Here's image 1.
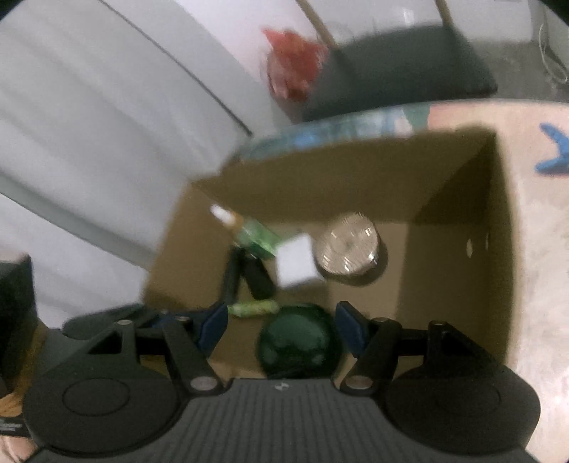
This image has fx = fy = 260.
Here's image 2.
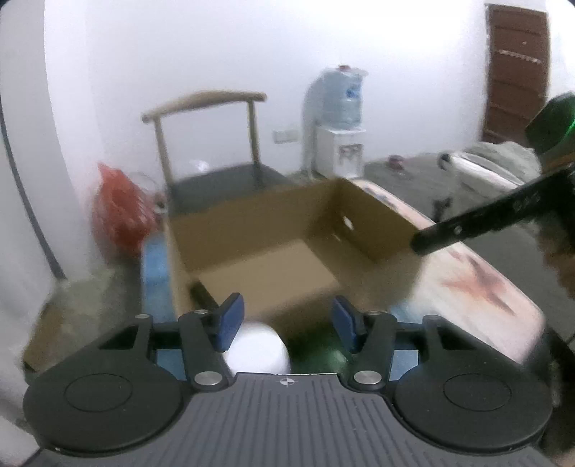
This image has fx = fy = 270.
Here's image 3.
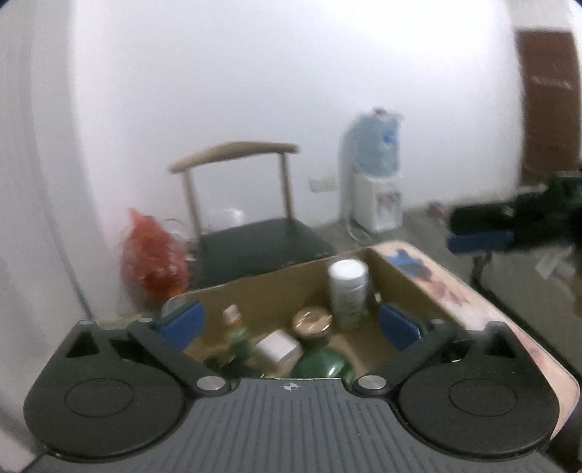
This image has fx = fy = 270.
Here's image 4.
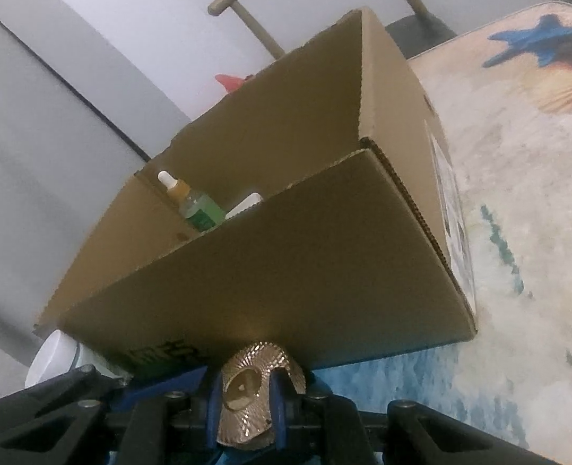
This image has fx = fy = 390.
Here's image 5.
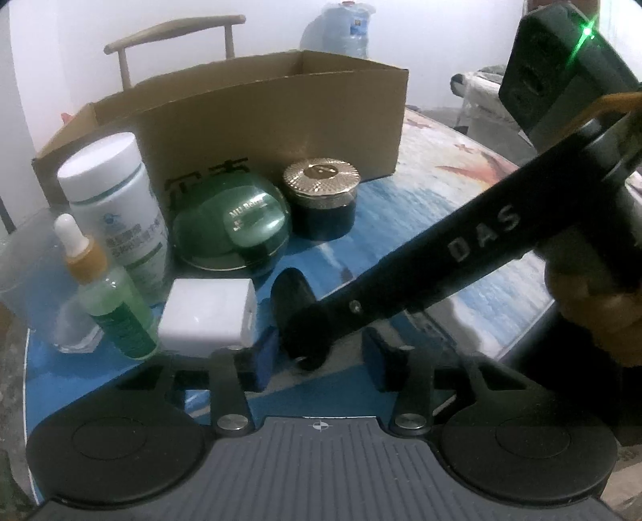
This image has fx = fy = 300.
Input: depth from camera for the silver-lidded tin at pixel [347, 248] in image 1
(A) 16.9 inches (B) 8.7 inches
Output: B
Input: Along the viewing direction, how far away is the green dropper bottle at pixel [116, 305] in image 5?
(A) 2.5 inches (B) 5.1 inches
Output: B
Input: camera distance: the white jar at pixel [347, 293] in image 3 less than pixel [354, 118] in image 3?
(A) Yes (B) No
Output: A
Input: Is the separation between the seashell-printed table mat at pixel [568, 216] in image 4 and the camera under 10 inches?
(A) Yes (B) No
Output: A
